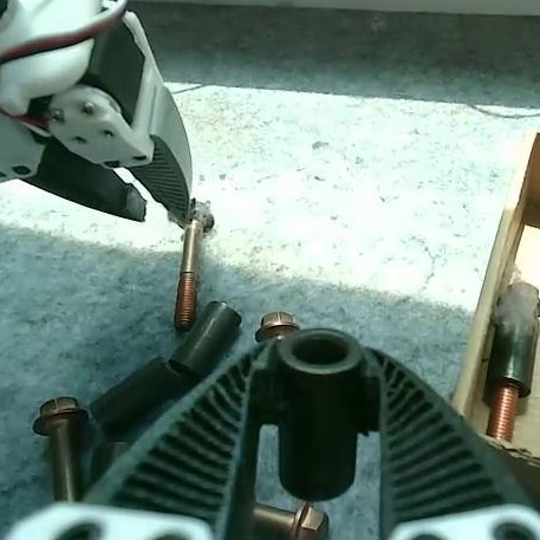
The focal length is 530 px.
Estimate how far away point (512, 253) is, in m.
0.262
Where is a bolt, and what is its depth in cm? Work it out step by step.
Pixel: (63, 421)
Endpoints: (55, 499), (61, 398)
Apparent size = √((61 - 55)² + (499 - 398)²) = 101 px
True size ≈ 3.9 cm
Depth = focal length · true size / apparent size = 530 · 3.9 / 101 = 20.5 cm
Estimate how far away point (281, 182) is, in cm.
31.7
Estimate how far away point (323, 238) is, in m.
0.287
